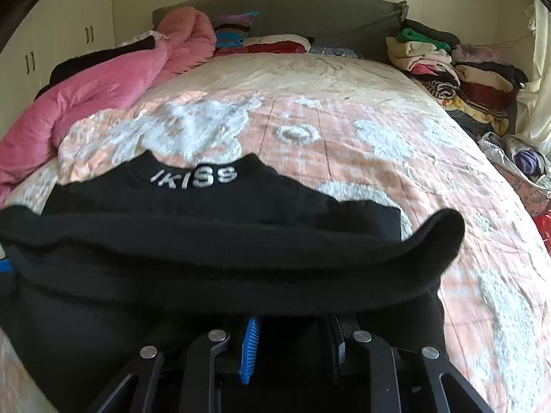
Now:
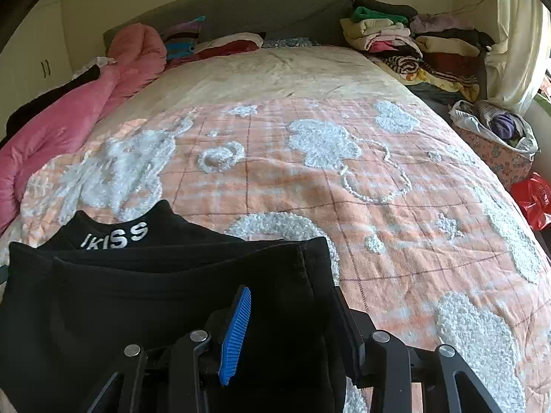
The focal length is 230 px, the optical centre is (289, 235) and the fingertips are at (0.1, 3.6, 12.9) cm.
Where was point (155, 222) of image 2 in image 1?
[245, 170]
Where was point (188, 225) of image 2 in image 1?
[281, 177]
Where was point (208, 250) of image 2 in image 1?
[302, 202]
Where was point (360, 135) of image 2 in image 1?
[414, 142]
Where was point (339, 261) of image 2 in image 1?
[411, 226]
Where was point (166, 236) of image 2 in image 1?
[259, 182]
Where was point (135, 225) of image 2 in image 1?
[222, 168]
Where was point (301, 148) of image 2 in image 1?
[368, 141]
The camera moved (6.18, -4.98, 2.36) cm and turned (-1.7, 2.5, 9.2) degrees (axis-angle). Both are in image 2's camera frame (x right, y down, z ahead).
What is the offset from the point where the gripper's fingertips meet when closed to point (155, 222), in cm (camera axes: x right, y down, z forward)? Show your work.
Match in image 1: (245, 170)
Lens distortion: too large to triangulate
Depth by eye ≈ 18.3 cm
Right of the camera ≈ -12.1 cm
Down from the camera ≈ -1.2 cm
From the fingertips = (right, down, depth) − fingertips = (-12.1, -1.2, 18.3) − (0.1, 3.6, 12.9) = (-12.2, -4.8, 5.4) cm
Between the fingers? no
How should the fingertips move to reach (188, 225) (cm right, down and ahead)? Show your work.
Match in image 1: (281, 177)
Lens distortion: too large to triangulate
Depth by eye ≈ 18.2 cm
Right of the camera ≈ -8.6 cm
Down from the camera ≈ -0.8 cm
From the fingertips = (right, down, depth) − fingertips = (-8.6, -0.8, 18.2) − (0.1, 3.6, 12.9) = (-8.7, -4.4, 5.3) cm
Between the fingers? no
